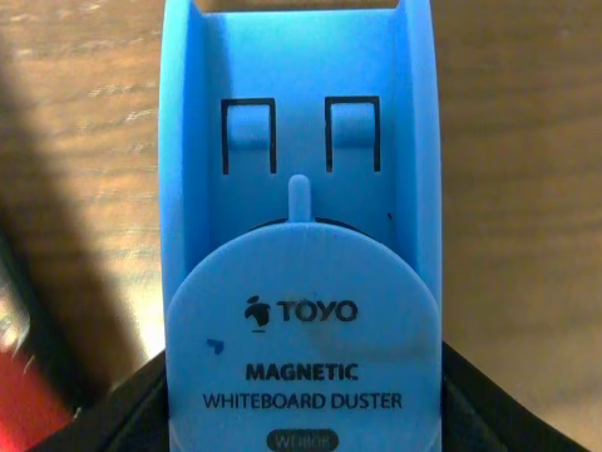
Prompt: Estimate the distance from the camera to the spot at pixel (38, 416).
Response: Maybe 3.8 in.

Prompt: Estimate the distance from the camera to the spot at pixel (571, 171).
Response: Maybe 3.9 in.

Prompt: Estimate the distance from the camera to the spot at pixel (417, 212).
Response: Maybe 2.9 in.

Prompt: Estimate the distance from the camera to the spot at pixel (182, 263).
Response: Maybe 2.9 in.

Prompt: Estimate the distance from the camera to the spot at pixel (501, 138).
Response: Maybe 3.9 in.

Prompt: Estimate the distance from the camera to the spot at pixel (28, 431).
Response: Maybe 3.7 in.

Prompt: What is the true 3D distance from the spot at pixel (571, 171) to the spot at pixel (417, 212)?
Response: I get 2.1 in.

